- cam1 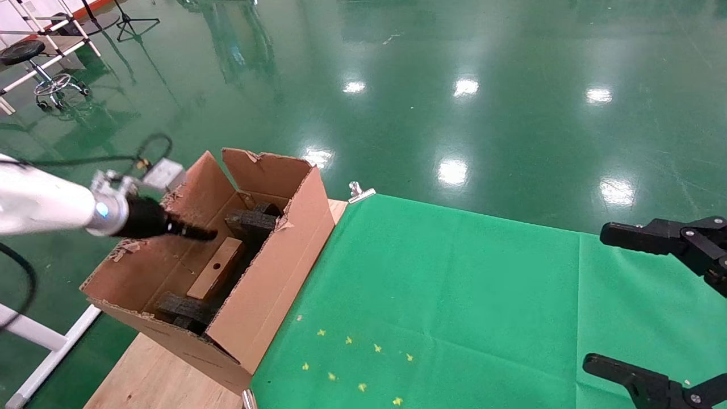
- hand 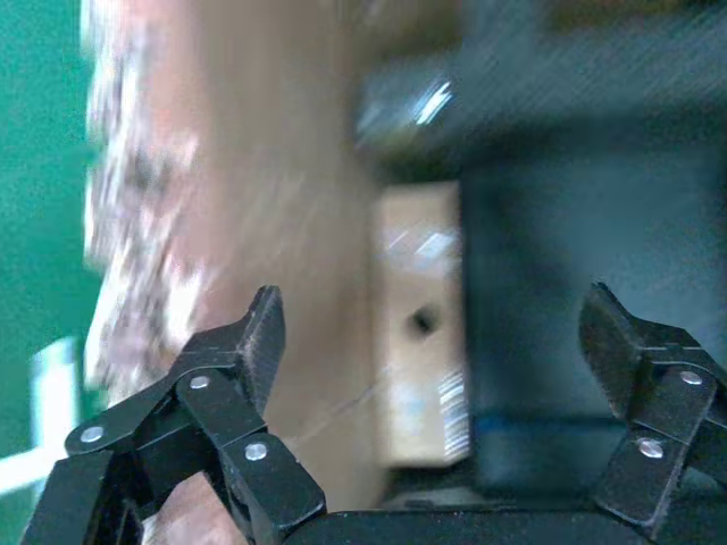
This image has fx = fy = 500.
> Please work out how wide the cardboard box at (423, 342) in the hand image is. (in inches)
2.1
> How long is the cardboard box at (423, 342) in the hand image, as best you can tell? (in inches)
7.2
